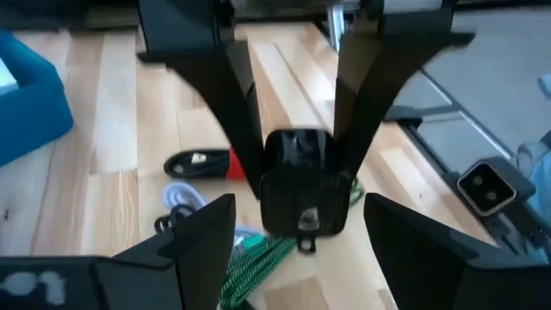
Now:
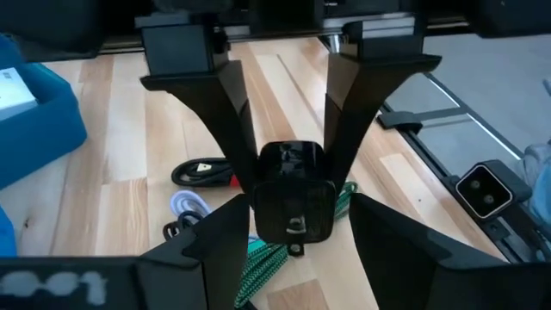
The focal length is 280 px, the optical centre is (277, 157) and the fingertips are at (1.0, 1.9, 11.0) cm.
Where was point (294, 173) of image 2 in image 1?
[304, 162]
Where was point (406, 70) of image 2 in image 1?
[435, 46]
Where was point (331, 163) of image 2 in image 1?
[341, 153]
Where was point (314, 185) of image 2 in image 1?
[327, 176]
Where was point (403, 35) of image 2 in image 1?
[430, 9]
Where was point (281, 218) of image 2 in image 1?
[291, 211]
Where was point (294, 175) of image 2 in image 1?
[305, 164]
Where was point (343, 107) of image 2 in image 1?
[359, 90]
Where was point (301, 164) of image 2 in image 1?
[312, 152]
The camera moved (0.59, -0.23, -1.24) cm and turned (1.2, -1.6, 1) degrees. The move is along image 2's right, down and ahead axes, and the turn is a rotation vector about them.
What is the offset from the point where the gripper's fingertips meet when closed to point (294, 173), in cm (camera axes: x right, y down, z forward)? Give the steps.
Match in image 1: (304, 162)
Lens distortion: small
Without the rotation = (304, 162) rotated by (-1.2, 1.6, -1) degrees = (312, 167)
Shift in x = 312 - 294 = 18 px
Pixels from centre = 312 - 277 = 35 px
Depth = (focal length * move right - pixels from centre * move ahead) / shift = (280 * 0.59 - 35 * (-1.24)) / 18 = (165.2 - (-43.4)) / 18 = 208.6 / 18 = 11.6 cm
Right of the camera = (x - centre x) * depth / focal length = (294 - 277) * 11.6 / 280 = 0.7 cm
Down from the camera = (y - centre y) * depth / focal length = (173 - 157) * 11.6 / 280 = 0.7 cm
From the fingertips = (right, down, depth) - fingertips = (0.7, 0.7, 11.6) - (1.0, 1.9, 11.0) = (-0.3, -1.2, 0.6) cm
Between the fingers? maybe
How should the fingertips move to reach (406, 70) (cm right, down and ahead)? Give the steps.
Match in image 1: (435, 46)
Lens distortion: small
Without the rotation = (435, 46) rotated by (-1.2, 1.6, -1) degrees = (442, 48)
Shift in x = 442 - 406 = 36 px
Pixels from centre = 442 - 277 = 165 px
Depth = (focal length * move right - pixels from centre * move ahead) / shift = (280 * 0.59 - 165 * (-1.24)) / 36 = (165.2 - (-204.6)) / 36 = 369.8 / 36 = 10.3 cm
Right of the camera = (x - centre x) * depth / focal length = (406 - 277) * 10.3 / 280 = 4.7 cm
Down from the camera = (y - centre y) * depth / focal length = (70 - 157) * 10.3 / 280 = -3.2 cm
From the fingertips = (right, down, depth) - fingertips = (4.7, -3.2, 10.3) - (1.0, 1.9, 11.0) = (3.7, -5.1, -0.7) cm
Between the fingers? no
